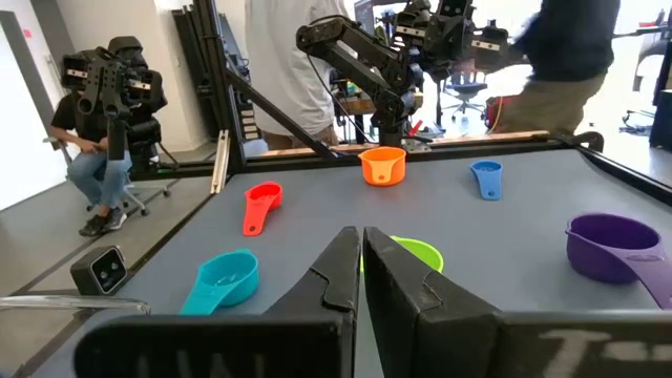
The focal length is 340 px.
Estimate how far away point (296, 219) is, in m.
0.56
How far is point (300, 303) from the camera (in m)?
0.06
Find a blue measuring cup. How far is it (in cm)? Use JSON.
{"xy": [223, 288], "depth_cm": 36.0}
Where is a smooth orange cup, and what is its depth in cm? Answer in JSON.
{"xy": [383, 159], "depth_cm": 71.3}
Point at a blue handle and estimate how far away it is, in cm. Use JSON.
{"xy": [490, 193], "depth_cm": 58.7}
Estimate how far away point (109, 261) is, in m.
0.40
